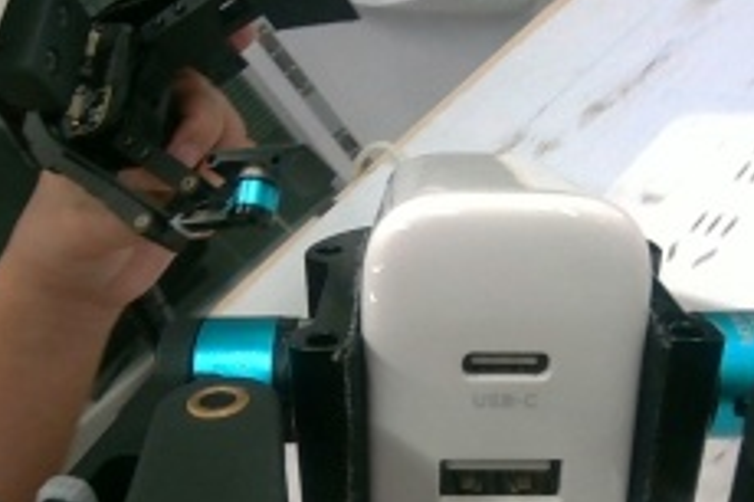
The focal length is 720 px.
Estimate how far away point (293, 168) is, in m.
0.242
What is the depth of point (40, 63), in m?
0.255
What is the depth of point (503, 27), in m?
1.542
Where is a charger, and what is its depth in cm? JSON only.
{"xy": [503, 378], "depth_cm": 8.9}
